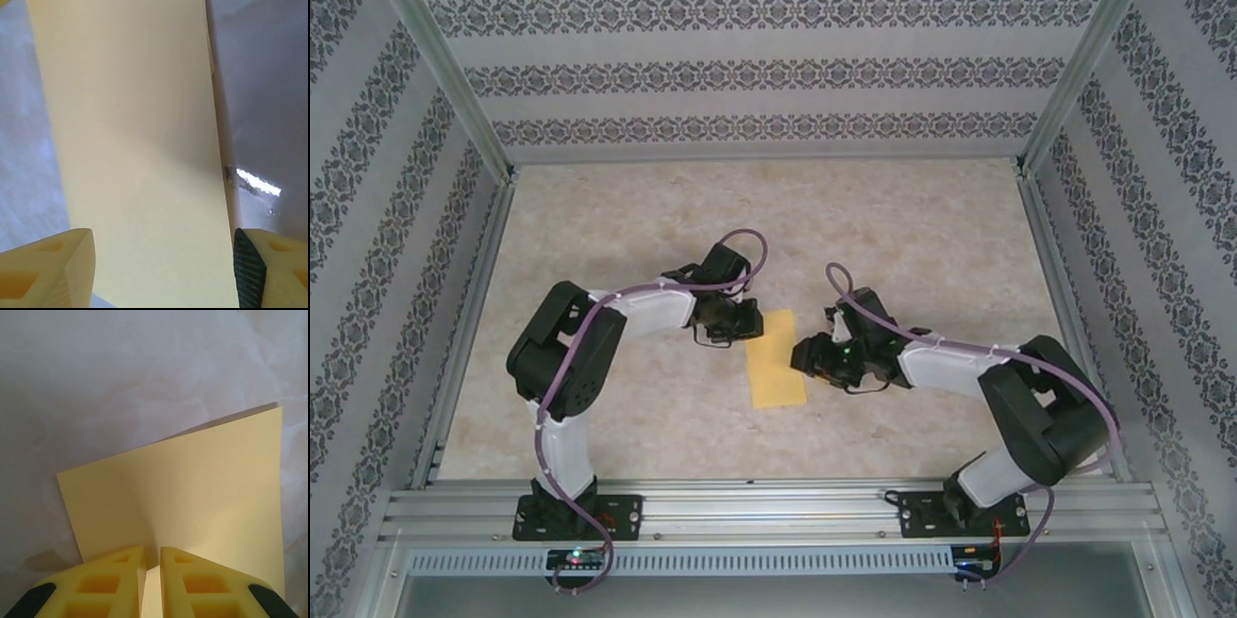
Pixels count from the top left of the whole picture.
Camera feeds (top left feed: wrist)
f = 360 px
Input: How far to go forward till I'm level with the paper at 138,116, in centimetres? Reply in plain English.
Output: To be level with the paper at 138,116, the gripper must still advance 4.3 cm.
